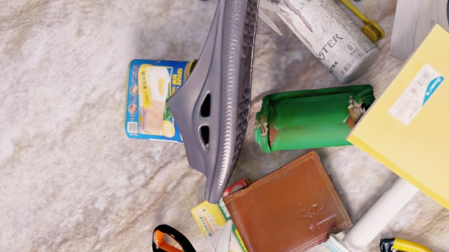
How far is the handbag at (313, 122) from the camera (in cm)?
73.8
